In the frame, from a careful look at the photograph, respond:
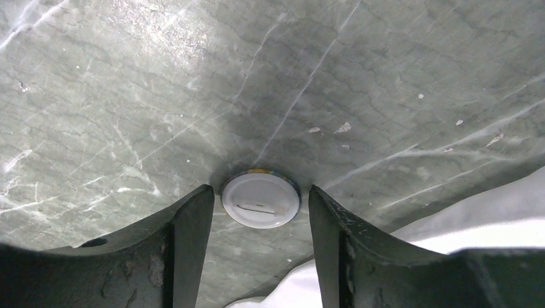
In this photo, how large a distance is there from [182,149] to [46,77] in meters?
0.06

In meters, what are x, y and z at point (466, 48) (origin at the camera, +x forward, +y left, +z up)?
(0.106, -0.072, 0.039)

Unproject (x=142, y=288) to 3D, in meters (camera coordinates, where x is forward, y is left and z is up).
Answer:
(0.069, 0.032, -0.033)

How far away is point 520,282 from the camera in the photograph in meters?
0.03

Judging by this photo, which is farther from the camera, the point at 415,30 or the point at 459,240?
the point at 459,240

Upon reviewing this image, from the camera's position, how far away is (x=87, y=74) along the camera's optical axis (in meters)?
0.12

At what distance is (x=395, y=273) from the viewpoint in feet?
0.15

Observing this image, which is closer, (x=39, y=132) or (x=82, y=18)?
(x=82, y=18)

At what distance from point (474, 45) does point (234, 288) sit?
0.665 ft

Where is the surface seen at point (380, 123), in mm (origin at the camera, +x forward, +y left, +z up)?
(126, -47, 13)

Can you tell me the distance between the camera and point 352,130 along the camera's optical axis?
12.8 centimetres

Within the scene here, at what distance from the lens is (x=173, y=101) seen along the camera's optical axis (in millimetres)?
125

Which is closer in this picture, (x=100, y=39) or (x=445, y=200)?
(x=100, y=39)

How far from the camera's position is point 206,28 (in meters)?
0.11

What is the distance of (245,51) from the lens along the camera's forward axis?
4.37 inches

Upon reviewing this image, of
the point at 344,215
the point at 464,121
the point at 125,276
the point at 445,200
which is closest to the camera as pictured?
the point at 125,276

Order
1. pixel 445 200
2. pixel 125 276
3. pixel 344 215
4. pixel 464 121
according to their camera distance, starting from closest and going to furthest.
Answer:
pixel 125 276
pixel 344 215
pixel 464 121
pixel 445 200

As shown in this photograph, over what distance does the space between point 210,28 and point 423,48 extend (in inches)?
3.14

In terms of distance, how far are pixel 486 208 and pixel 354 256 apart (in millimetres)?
90

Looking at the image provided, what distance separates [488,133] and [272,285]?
0.16 metres

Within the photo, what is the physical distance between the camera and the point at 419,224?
0.14 m

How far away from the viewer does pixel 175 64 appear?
0.12 meters
